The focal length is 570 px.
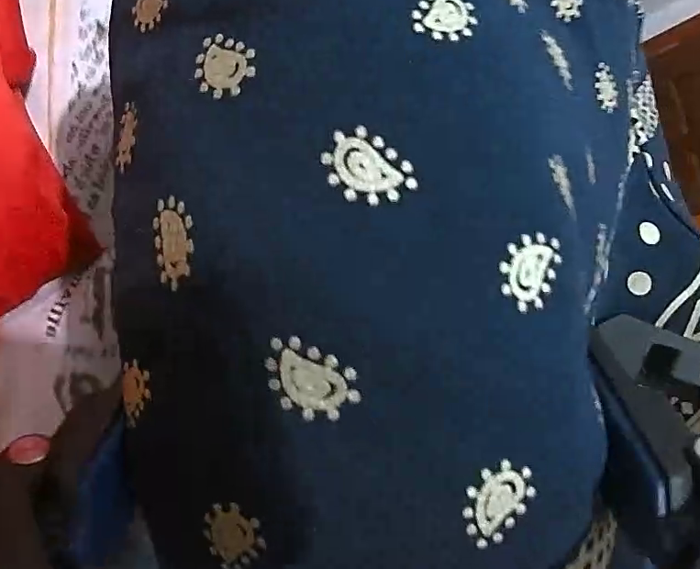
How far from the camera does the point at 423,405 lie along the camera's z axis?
7.1 cm

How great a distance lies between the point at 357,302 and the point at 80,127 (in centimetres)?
14.3

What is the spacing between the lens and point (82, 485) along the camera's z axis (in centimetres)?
7.3

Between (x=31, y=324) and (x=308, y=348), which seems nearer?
(x=308, y=348)

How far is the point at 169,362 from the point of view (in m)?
0.078

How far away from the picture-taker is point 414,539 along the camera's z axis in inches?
2.73

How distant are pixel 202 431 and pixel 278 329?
0.76 inches

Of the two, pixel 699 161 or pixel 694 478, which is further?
pixel 699 161

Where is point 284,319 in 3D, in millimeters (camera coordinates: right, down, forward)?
(-8, 5, 71)

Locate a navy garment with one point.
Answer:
(361, 183)

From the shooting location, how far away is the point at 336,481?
2.73 inches

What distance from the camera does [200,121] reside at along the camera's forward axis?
7.8 cm

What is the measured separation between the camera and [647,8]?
175.5cm

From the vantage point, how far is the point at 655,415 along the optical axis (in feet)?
0.266

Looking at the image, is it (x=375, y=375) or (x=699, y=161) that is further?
(x=699, y=161)

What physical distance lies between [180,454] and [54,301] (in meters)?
0.100

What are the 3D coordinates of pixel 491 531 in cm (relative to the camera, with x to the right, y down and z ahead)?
(1.9, 3.5, 7.1)

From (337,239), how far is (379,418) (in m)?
0.024
